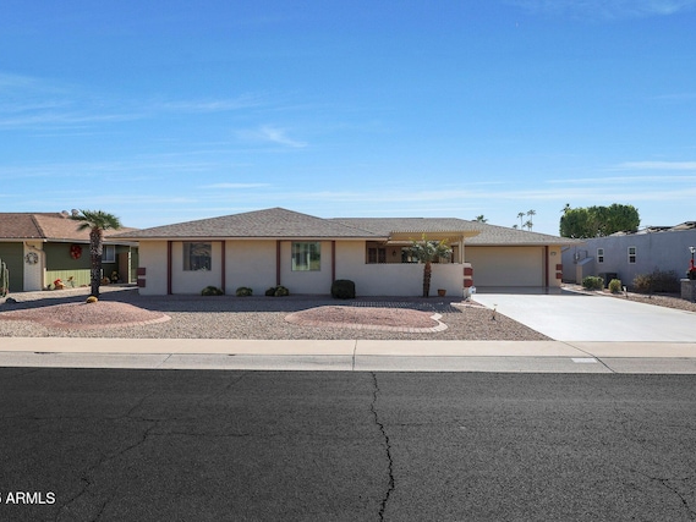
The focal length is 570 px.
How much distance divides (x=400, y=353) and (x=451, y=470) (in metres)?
6.58

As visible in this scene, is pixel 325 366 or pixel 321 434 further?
pixel 325 366

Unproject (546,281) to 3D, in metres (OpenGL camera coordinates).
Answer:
(11.80, -1.24, -33.54)

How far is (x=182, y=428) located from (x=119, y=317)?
11157 mm

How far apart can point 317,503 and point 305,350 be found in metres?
7.83

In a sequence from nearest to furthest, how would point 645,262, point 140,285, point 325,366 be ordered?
1. point 325,366
2. point 140,285
3. point 645,262

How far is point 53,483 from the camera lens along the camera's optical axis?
542 cm

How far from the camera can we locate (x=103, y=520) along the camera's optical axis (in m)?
4.72

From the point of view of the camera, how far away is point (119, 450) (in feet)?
20.8

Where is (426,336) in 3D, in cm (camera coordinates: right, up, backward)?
(204, -197, -1468)

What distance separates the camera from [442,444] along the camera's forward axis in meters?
6.54

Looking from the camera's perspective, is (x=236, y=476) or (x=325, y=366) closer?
(x=236, y=476)

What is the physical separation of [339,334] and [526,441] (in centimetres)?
871

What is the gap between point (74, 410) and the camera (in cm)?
796

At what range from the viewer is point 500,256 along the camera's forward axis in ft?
112

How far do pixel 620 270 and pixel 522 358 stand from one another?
28424mm

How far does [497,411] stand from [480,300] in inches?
732

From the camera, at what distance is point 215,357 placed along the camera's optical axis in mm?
12179

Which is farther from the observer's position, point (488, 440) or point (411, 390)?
point (411, 390)

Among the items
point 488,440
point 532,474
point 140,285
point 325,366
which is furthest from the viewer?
point 140,285

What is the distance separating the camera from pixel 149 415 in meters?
7.72

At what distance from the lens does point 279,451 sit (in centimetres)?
630

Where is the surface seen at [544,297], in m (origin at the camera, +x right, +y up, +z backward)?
(9.48, -1.77, -27.11)
